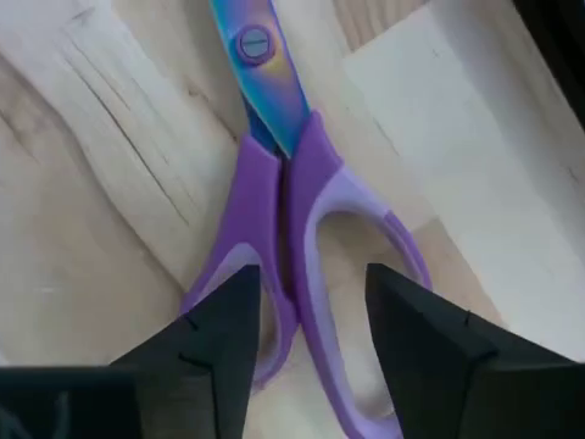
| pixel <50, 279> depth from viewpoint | 12.1 cm |
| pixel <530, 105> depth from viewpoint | 12.7 cm |
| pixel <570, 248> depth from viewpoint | 13.3 cm |
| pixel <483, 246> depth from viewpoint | 13.2 cm |
